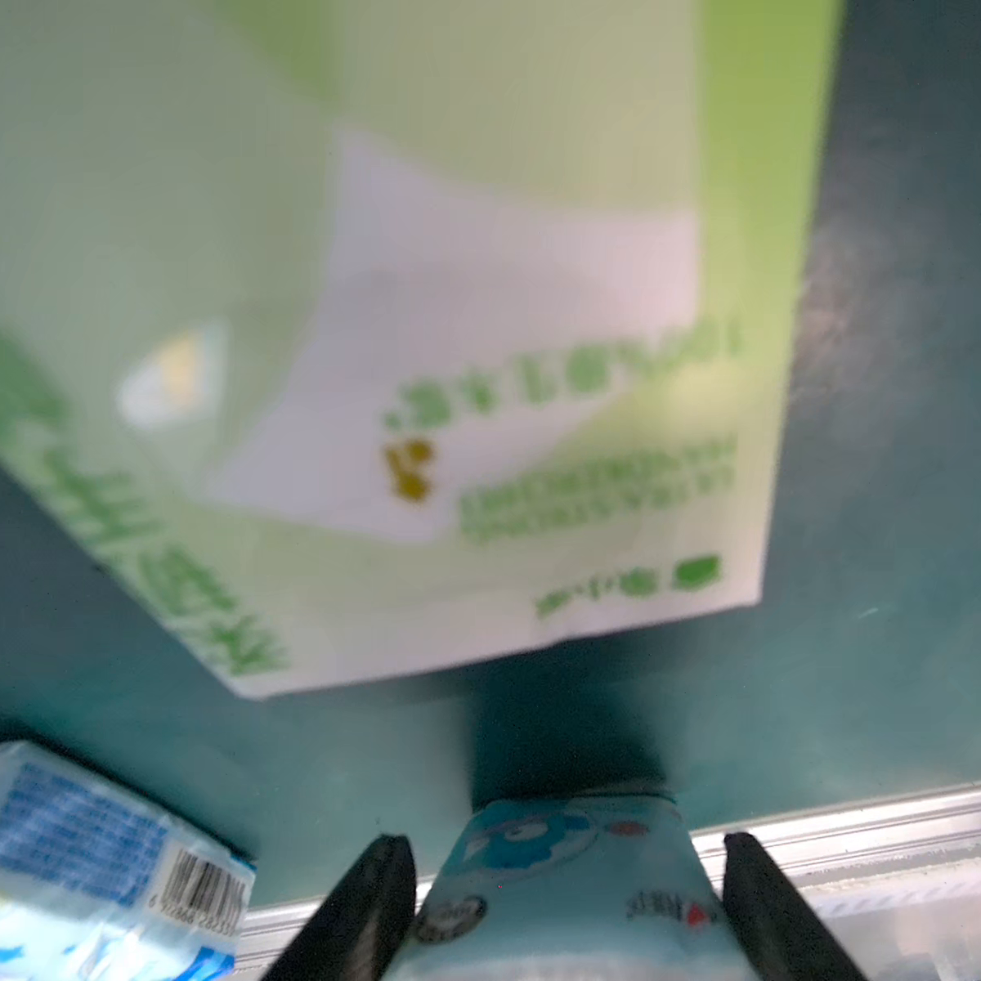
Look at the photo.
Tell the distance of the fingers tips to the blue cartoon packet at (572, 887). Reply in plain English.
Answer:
The distance separating the blue cartoon packet at (572, 887) from the fingertips is 0.9 centimetres.
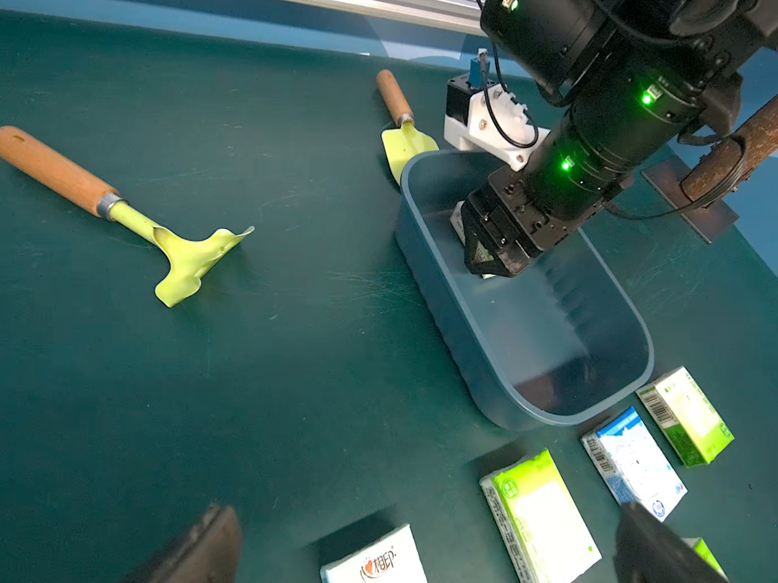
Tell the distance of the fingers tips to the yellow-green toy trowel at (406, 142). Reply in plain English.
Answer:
The distance separating the yellow-green toy trowel at (406, 142) from the fingertips is 36.7 centimetres.
